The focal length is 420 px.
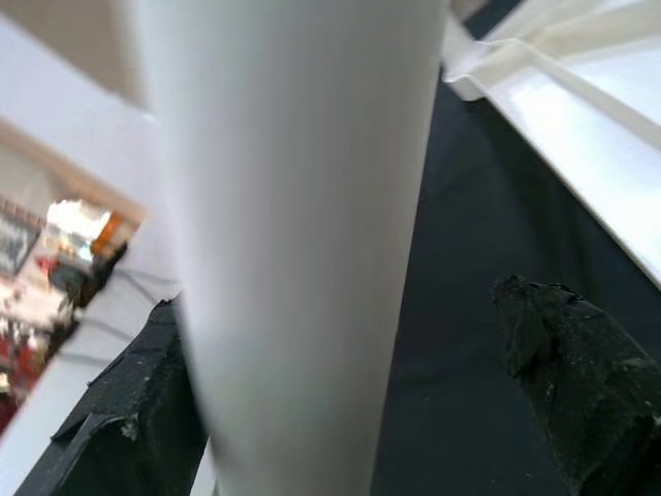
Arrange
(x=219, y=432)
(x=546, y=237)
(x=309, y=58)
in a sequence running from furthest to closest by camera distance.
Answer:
(x=546, y=237), (x=219, y=432), (x=309, y=58)

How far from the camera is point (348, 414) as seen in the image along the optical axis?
2.66 inches

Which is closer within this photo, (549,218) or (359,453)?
(359,453)

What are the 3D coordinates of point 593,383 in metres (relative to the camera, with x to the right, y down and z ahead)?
(0.042, 0.023, 0.067)

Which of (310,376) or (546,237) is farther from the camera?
(546,237)

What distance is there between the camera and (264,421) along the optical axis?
6.4cm

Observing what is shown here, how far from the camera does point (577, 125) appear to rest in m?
0.29

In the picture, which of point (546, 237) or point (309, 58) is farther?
point (546, 237)

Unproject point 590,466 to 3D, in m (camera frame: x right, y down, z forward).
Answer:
(0.042, 0.036, 0.066)

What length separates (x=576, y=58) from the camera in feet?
1.12

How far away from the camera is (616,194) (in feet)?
0.76

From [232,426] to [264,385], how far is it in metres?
0.01

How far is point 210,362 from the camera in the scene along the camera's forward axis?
0.06m

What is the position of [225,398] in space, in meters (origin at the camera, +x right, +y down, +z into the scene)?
(-0.016, 0.024, 0.065)

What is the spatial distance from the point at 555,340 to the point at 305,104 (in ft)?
0.21

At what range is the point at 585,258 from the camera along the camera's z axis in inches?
10.26

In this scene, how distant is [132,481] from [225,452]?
0.048 ft

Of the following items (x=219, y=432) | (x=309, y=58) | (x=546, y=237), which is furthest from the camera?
(x=546, y=237)

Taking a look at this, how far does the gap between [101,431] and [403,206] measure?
5.2 centimetres

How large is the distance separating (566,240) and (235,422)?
0.911ft

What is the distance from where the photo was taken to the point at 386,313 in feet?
0.21

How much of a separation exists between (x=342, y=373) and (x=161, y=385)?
0.03 metres

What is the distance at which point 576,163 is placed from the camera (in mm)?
270
